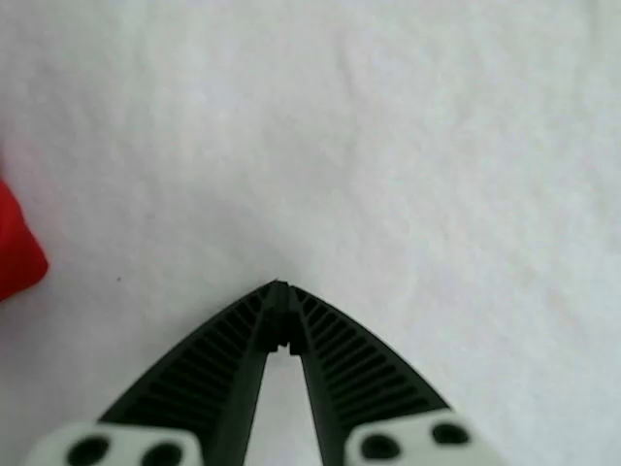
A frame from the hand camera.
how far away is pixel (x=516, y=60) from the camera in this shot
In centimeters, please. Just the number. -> 11
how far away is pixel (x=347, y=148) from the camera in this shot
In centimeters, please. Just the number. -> 12
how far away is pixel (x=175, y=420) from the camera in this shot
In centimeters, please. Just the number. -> 8
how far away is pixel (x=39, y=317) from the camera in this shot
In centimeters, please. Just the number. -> 14
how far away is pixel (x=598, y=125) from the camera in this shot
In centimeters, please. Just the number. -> 12
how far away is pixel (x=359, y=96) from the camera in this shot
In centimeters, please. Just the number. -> 12
